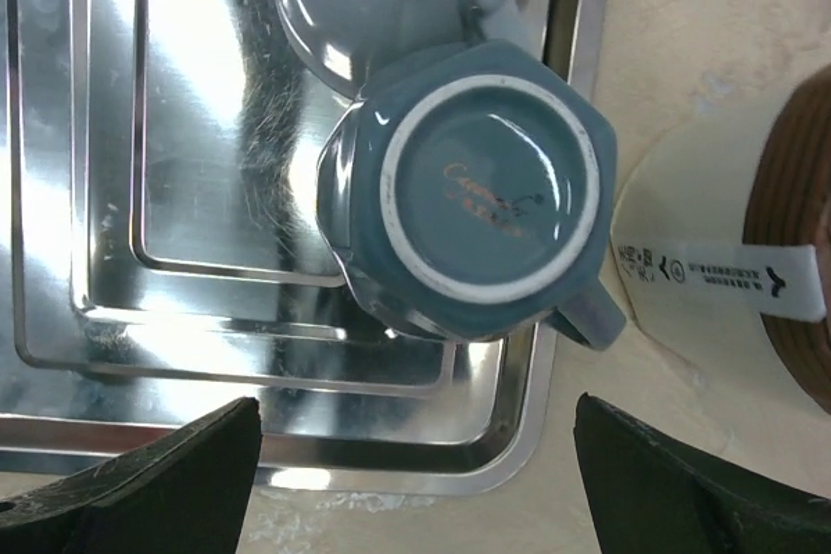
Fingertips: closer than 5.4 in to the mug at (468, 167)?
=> Yes
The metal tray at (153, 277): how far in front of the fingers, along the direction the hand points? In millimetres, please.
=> That'd be 76 mm.
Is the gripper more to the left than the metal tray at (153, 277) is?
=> No
